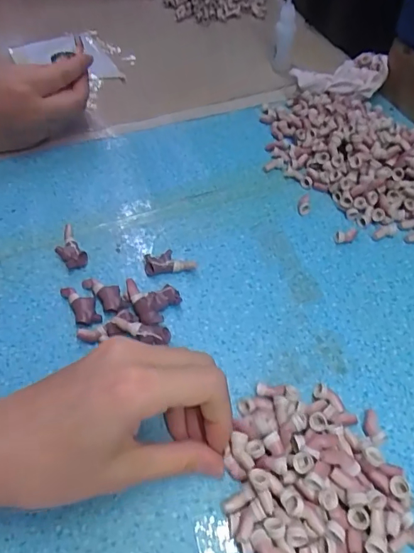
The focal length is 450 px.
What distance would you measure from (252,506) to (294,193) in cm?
24.5

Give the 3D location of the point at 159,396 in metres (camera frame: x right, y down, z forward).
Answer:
(-0.022, 0.054, 0.210)

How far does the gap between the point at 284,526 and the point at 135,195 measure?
264mm

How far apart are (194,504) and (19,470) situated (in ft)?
0.307

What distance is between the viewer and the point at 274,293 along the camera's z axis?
32.6cm

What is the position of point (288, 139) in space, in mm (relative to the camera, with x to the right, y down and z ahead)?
(76, -129, 422)

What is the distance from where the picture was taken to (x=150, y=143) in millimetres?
421

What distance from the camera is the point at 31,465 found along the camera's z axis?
20.7 centimetres

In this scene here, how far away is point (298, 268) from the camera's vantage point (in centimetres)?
33.9

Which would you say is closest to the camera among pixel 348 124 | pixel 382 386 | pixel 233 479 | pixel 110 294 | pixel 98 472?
pixel 98 472

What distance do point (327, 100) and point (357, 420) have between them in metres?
0.292

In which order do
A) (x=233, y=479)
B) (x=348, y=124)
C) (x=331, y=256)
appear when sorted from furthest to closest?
(x=348, y=124) → (x=331, y=256) → (x=233, y=479)

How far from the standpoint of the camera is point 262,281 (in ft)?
1.089

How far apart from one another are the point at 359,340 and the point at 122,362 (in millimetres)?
168

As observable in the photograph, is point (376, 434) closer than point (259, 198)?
Yes

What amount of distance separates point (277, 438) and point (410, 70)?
14.53 inches

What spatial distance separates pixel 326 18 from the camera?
0.531 metres

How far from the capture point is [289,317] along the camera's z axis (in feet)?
1.033

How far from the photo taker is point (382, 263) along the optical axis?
0.342 metres

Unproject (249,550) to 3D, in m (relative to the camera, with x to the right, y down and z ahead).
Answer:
(0.020, 0.132, 0.229)

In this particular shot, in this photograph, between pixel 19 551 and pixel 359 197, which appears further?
pixel 359 197

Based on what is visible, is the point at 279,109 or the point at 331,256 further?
the point at 279,109

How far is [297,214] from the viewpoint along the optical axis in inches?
14.59
